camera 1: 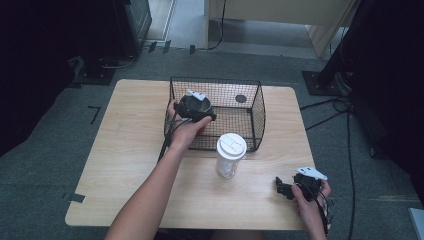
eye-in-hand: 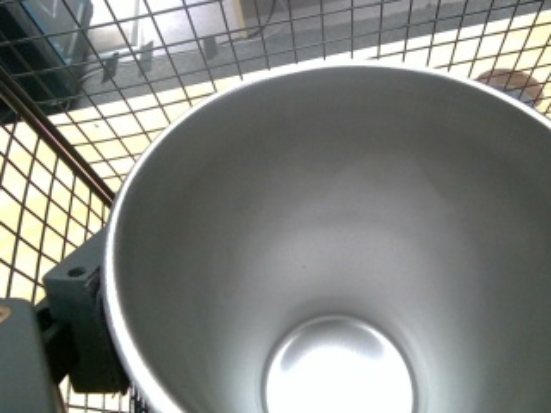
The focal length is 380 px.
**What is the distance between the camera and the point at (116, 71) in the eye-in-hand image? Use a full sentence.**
The camera is separated from the point at (116, 71) in the eye-in-hand image by 143.6 centimetres.

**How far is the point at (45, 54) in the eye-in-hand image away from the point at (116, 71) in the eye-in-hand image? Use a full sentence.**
The actual distance between the point at (45, 54) in the eye-in-hand image and the point at (116, 71) in the eye-in-hand image is close to 26.9 centimetres.

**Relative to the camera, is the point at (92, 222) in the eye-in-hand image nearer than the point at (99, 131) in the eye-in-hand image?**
yes

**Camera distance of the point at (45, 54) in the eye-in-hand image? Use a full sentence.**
In camera coordinates, the point at (45, 54) in the eye-in-hand image has a depth of 119.2 centimetres.

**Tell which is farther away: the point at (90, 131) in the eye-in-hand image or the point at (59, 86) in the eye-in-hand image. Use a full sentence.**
Ranking the point at (90, 131) in the eye-in-hand image and the point at (59, 86) in the eye-in-hand image by depth, the farther comes out as the point at (59, 86) in the eye-in-hand image.

